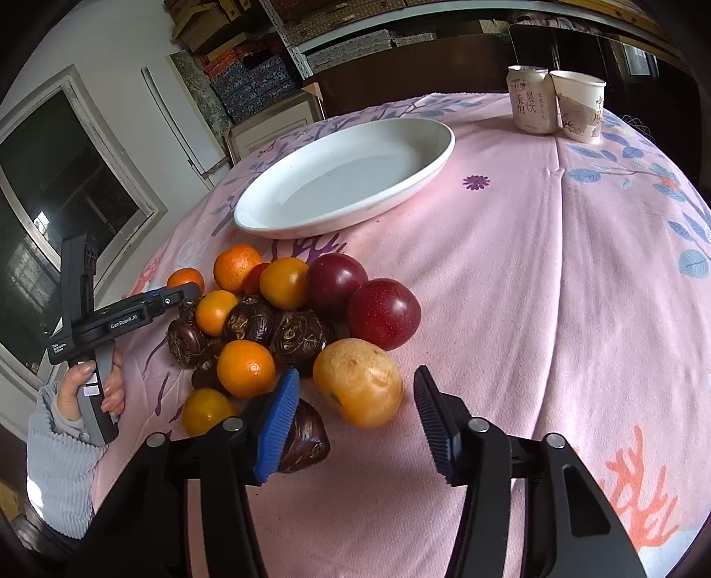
Distance from camera: which is greater, the yellowish fruit or the can? Reply in plain English.
The more distant is the can.
Looking at the picture, what's the actual width of the yellowish fruit? Reply in plain English.
About 42 mm, judging by the image.
How far do you reckon the can at column 530, row 100 is from the yellowish fruit at column 357, row 383? Reply in plain English.
That's roughly 357 mm.
